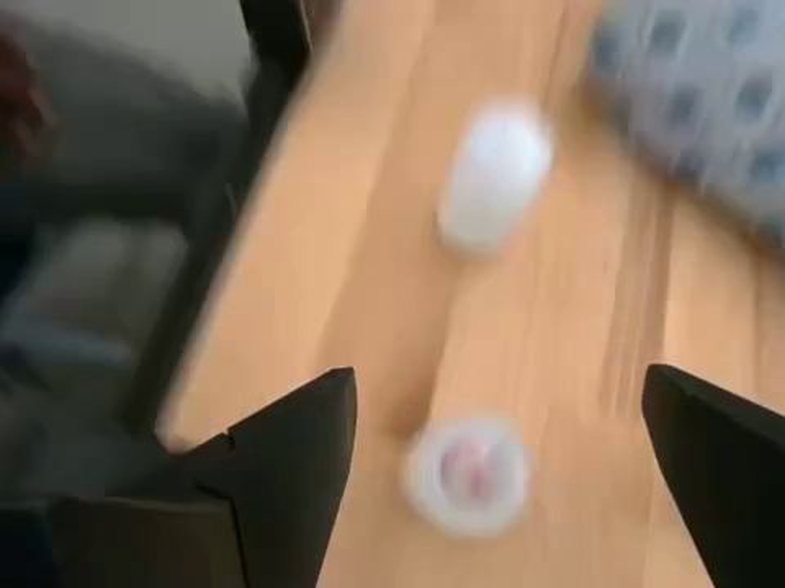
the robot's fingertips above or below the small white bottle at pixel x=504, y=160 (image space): Below.
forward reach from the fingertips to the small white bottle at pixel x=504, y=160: 3.5 inches.
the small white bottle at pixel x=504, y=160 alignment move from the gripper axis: Right 0.4 inches, up 1.4 inches.
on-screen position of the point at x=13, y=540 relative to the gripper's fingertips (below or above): Below.
